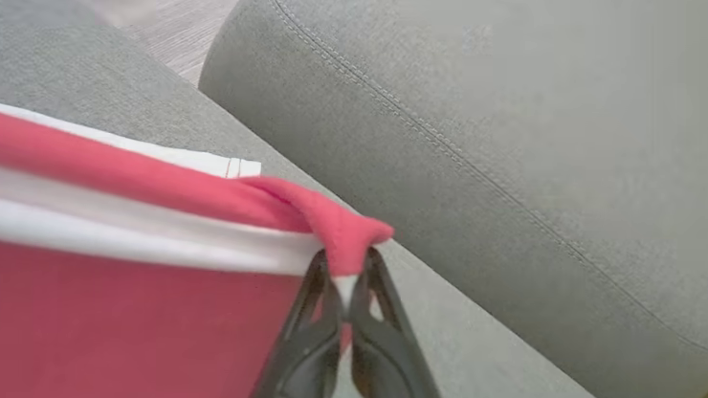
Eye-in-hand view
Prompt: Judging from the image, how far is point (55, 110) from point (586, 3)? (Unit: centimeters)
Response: approx. 56.6 centimeters

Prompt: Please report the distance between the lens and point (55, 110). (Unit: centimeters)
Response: approx. 22.4 centimeters

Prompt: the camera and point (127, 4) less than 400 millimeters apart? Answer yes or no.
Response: no

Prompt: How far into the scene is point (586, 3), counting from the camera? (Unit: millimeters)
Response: approx. 563 millimeters

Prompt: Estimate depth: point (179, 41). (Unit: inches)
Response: approx. 32.1 inches

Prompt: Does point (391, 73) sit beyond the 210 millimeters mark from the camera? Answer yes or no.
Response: yes

